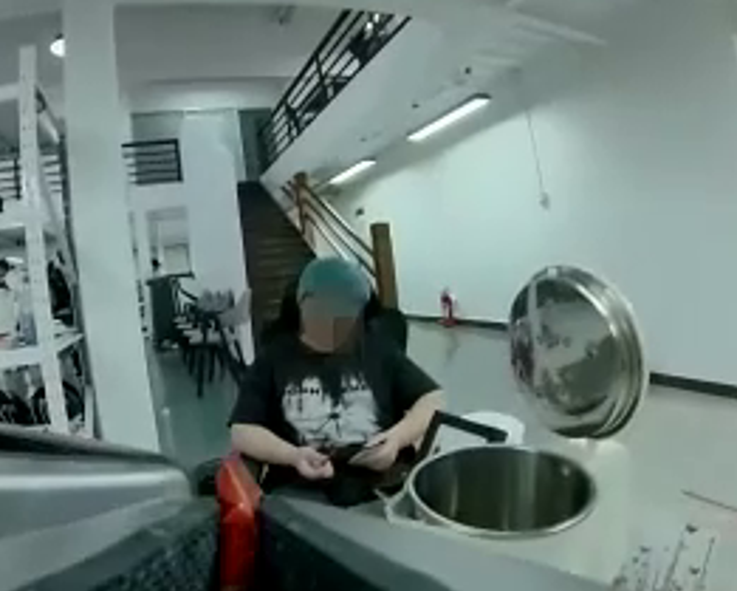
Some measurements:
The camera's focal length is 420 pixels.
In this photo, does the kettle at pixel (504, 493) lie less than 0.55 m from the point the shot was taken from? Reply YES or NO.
YES
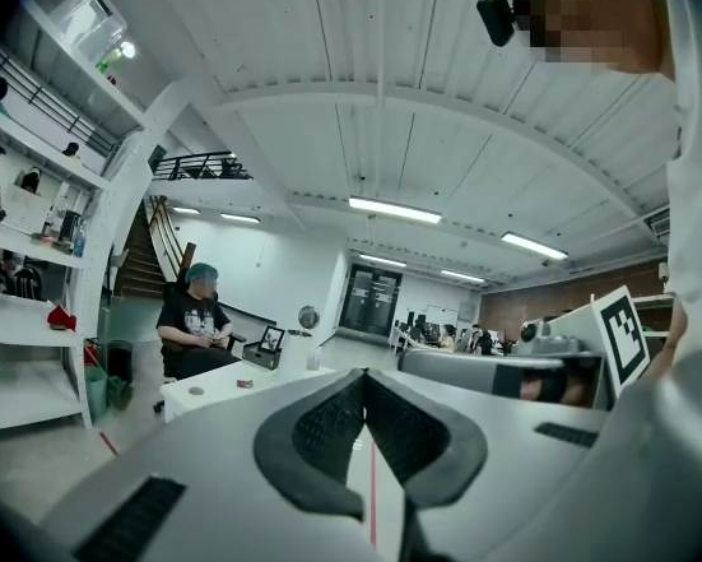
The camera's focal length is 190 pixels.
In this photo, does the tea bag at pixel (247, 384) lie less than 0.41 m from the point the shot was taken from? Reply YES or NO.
NO
